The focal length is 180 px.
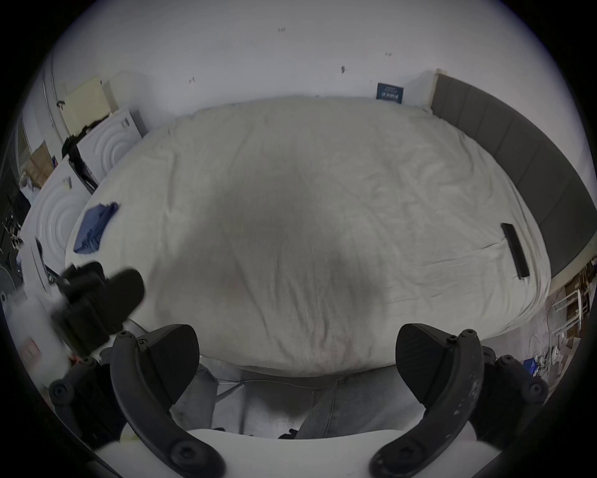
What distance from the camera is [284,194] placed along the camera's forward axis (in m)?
0.318

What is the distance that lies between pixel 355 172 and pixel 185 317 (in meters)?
0.408

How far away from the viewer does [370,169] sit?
348mm

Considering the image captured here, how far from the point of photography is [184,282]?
0.235 m

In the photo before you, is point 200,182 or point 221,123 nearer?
point 200,182

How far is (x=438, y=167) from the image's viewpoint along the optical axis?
1.149 ft

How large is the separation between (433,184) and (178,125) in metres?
1.217

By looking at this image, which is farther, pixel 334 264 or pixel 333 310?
pixel 334 264

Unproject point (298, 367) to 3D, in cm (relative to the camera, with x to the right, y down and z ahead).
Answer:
(0.0, 15.2, 17.5)

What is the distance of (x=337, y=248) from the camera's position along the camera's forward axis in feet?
0.834

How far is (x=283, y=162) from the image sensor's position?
0.376m

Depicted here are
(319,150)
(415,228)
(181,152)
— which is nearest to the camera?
(415,228)

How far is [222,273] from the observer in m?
0.241

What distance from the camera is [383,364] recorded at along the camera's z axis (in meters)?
0.167

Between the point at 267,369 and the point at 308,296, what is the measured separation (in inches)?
4.29

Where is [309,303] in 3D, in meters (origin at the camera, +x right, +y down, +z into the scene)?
(0.013, 0.081, 0.215)

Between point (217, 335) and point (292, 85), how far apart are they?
47.85 inches

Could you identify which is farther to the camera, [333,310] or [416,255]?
[416,255]

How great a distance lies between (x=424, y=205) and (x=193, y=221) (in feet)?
1.480

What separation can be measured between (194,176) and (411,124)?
78.1 centimetres

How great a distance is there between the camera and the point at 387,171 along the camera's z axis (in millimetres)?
342

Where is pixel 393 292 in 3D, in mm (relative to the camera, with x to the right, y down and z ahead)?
(129, 72, 212)

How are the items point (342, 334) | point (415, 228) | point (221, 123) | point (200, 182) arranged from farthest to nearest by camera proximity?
point (221, 123) > point (200, 182) > point (415, 228) > point (342, 334)
